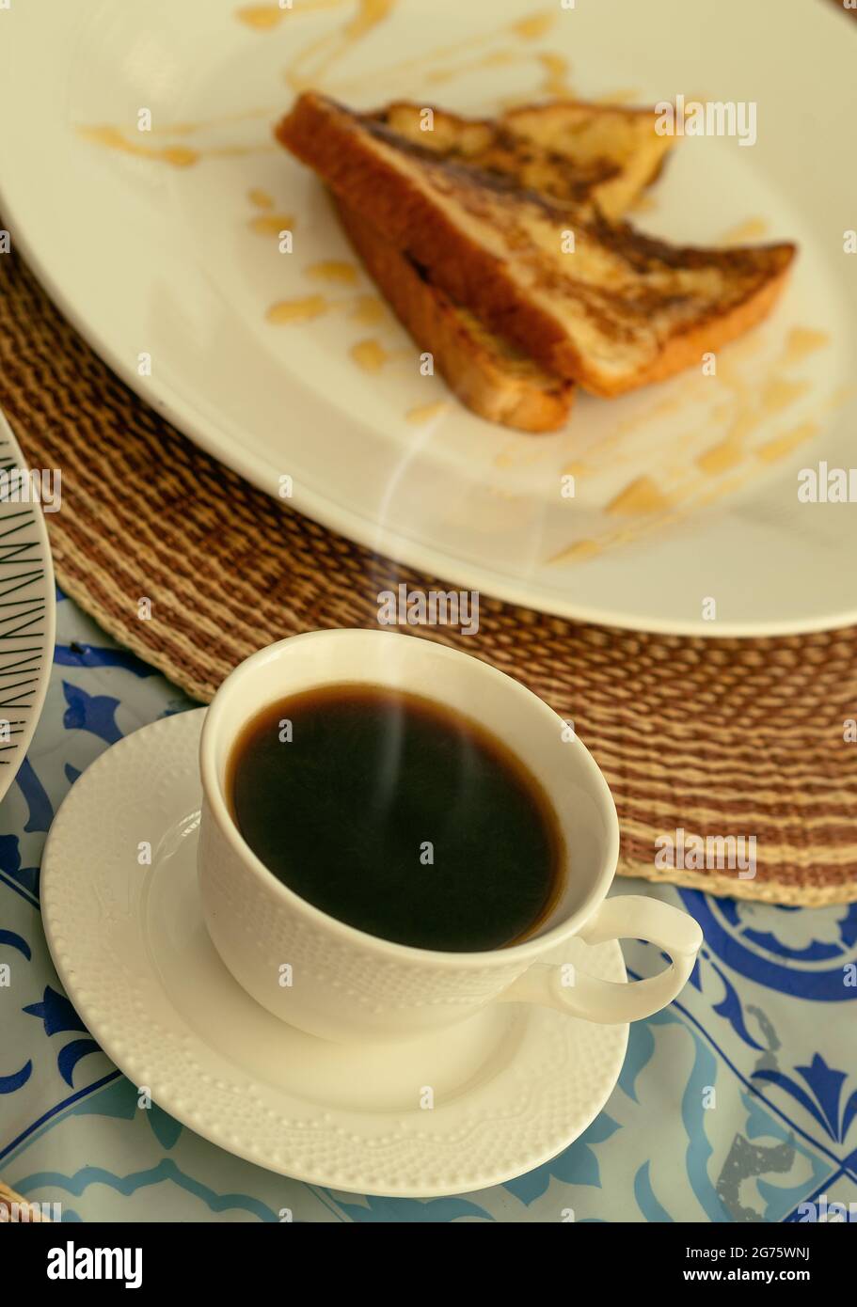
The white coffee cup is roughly 8 cm across.
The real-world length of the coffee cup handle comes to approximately 4 cm.
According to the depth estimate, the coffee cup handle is 39 cm from the camera.
